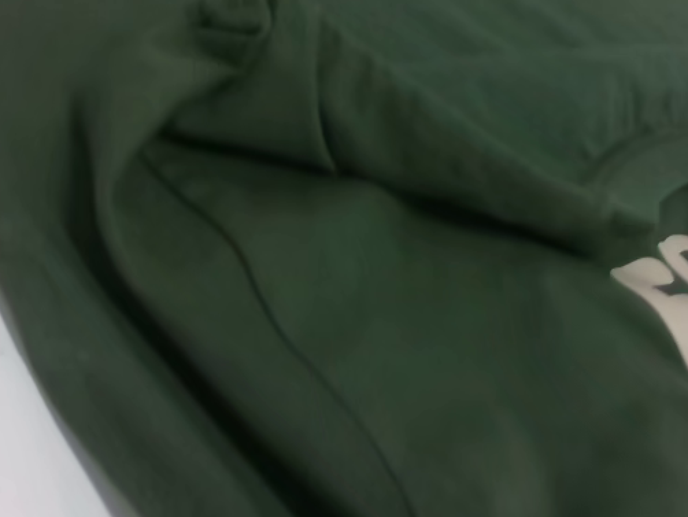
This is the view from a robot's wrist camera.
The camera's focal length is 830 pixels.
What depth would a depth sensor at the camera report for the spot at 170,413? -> 20.0 centimeters.
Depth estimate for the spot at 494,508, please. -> 22.3 centimeters.
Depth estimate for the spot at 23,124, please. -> 23.0 centimeters.
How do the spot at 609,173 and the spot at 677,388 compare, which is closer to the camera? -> The spot at 677,388.
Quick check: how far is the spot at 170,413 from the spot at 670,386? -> 16.6 centimeters.
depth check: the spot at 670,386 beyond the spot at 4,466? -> Yes.
